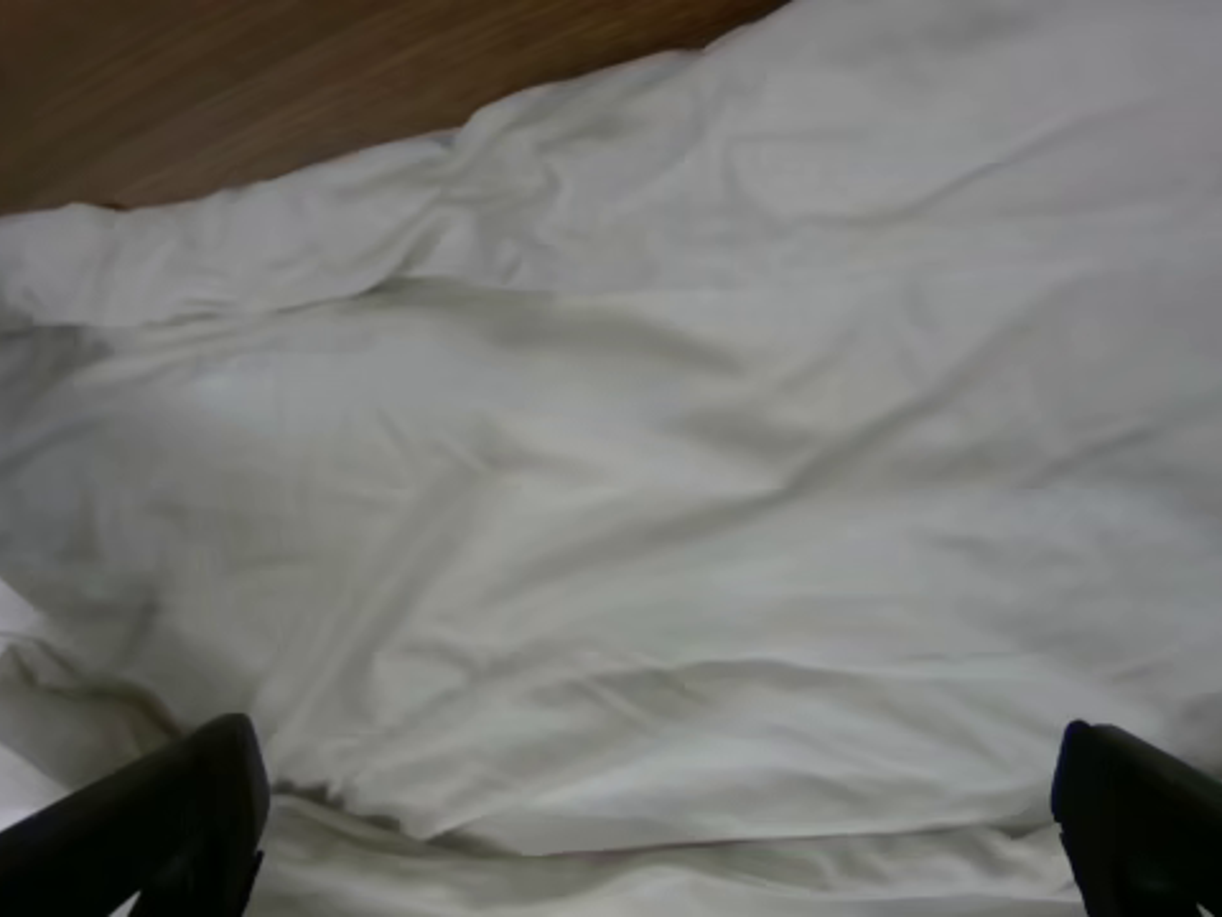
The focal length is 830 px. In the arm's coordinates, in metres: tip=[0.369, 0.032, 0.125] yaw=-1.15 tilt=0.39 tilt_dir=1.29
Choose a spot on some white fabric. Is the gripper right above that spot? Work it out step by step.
White fabric: pixel (856, 411)
Going straight down, the gripper lands at: (829, 498)
Error right in the picture ≈ 0.007 m
Error up in the picture ≈ 0.024 m
Picture right, in the arm's axes = (cos(yaw), sin(yaw)) = (cos(-1.15), sin(-1.15)) = (0.408, -0.913)
Picture up, in the arm's axes = (-sin(yaw), cos(yaw)) = (0.913, 0.408)
Move = error right × picture right + error up × picture up = 0.007 × (0.408, -0.913) + 0.024 × (0.913, 0.408) = (0.025, 0.003) m
Goal = tip + move = (0.369, 0.032) + (0.025, 0.003) = (0.394, 0.035) m
Distance to move = √(0.025² + 0.003²) = 0.025 m
Lined up (within 0.02 m)? 0.025 ≥ 0.02, so no
